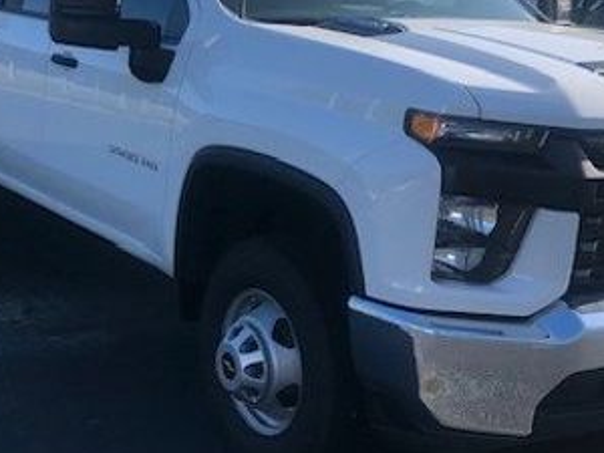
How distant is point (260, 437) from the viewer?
4.11 meters

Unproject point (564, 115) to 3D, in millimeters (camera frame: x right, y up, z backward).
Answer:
(739, 311, -3403)

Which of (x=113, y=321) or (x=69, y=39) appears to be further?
(x=113, y=321)

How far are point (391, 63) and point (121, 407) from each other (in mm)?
1945

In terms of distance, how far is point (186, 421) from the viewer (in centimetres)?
471

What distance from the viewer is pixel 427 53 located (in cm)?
385

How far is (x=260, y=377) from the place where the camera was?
13.3 feet

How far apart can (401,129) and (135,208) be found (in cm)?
166

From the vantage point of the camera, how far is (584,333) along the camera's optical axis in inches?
133

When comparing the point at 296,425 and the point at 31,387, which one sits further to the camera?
the point at 31,387

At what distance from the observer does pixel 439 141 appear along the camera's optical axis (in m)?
3.40

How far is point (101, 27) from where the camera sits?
14.7ft

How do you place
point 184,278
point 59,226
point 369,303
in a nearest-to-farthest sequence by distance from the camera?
point 369,303
point 184,278
point 59,226

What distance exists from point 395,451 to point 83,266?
2944 millimetres

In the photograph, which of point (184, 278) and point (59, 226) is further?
point (59, 226)

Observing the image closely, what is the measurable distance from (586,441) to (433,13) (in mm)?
1799

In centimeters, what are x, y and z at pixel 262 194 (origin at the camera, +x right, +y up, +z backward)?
(-13, 11, -411)

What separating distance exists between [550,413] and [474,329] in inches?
13.4

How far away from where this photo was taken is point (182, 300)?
459cm

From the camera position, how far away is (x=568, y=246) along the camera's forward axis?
341 centimetres

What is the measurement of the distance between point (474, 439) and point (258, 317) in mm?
915

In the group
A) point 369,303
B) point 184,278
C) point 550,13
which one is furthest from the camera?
point 550,13

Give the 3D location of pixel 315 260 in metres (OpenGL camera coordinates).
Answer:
(0.04, -0.11, -3.93)
